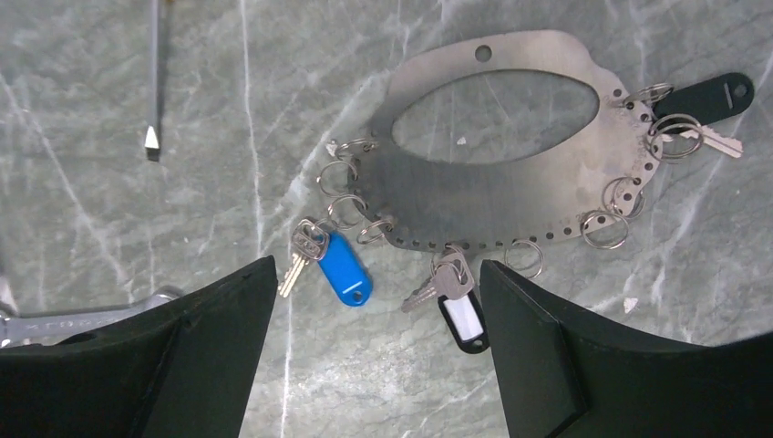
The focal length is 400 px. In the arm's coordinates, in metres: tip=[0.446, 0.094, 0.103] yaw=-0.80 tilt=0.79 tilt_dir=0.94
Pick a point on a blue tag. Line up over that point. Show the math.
Blue tag: at (342, 268)
Spot straight below the gripper: (410, 234)
Gap right in the picture ≈ -0.041 m
Gap up in the picture ≈ -0.020 m
Picture right, in the arm's axes = (cos(yaw), sin(yaw)) = (cos(-0.80), sin(-0.80)) = (0.697, -0.717)
Picture up, in the arm's axes = (-sin(yaw), cos(yaw)) = (0.717, 0.697)
Move = gap right * picture right + gap up * picture up = -0.041 * (0.697, -0.717) + (-0.020) * (0.717, 0.697) = (-0.043, 0.015) m
Target = tip + move = (0.446, 0.094) + (-0.043, 0.015) = (0.403, 0.109) m
Distance to move = sqrt((-0.043)^2 + 0.015^2) = 0.046 m
Already lined up (within 0.02 m)? 0.046 >= 0.02, so no
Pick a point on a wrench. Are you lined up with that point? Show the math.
Wrench: at (20, 328)
Spot straight below the gripper: (410, 234)
Gap right in the picture ≈ -0.279 m
Gap up in the picture ≈ -0.071 m
Picture right, in the arm's axes = (cos(yaw), sin(yaw)) = (cos(-0.80), sin(-0.80)) = (0.697, -0.717)
Picture up, in the arm's axes = (-sin(yaw), cos(yaw)) = (0.717, 0.697)
Move = gap right * picture right + gap up * picture up = -0.279 * (0.697, -0.717) + (-0.071) * (0.717, 0.697) = (-0.245, 0.151) m
Target = tip + move = (0.446, 0.094) + (-0.245, 0.151) = (0.201, 0.245) m
Distance to move = sqrt((-0.245)^2 + 0.151^2) = 0.288 m
Lined up (within 0.02 m)? 0.288 >= 0.02, so no
